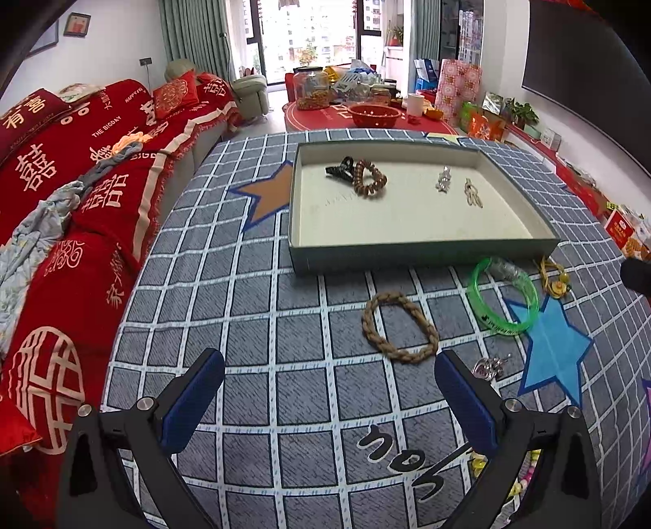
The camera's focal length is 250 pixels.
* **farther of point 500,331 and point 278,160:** point 278,160
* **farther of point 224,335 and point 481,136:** point 481,136
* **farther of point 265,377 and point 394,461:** point 265,377
